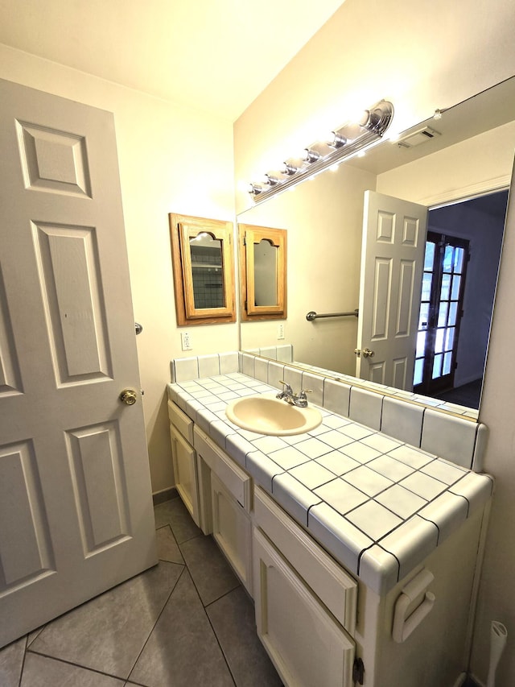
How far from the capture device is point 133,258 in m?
1.52

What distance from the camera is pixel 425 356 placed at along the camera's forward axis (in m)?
0.99

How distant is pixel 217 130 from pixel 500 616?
253 centimetres

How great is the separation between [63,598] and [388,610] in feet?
4.43

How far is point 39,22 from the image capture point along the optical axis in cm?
106

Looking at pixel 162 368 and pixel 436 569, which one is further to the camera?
pixel 162 368

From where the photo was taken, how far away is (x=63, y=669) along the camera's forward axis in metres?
1.00

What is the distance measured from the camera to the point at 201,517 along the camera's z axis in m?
1.42

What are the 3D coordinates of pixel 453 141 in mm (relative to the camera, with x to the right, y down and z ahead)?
(604, -623, 840)

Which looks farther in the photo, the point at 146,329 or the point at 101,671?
the point at 146,329

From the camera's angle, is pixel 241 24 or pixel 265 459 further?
pixel 241 24

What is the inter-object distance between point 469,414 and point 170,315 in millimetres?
1515

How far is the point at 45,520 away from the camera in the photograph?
3.54 feet

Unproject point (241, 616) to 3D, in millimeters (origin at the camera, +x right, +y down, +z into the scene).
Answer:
(-71, 1168, 1167)

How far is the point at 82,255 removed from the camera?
1.03 m

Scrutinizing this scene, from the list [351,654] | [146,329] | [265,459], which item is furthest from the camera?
[146,329]

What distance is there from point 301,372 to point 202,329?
76 centimetres

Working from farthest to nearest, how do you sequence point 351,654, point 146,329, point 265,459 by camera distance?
1. point 146,329
2. point 265,459
3. point 351,654

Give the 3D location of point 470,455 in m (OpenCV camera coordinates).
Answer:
(0.64, 0.33, 0.81)

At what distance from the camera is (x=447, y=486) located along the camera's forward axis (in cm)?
75

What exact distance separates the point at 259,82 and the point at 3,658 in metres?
2.76

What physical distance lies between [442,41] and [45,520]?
6.95 ft

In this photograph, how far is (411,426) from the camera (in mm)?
951
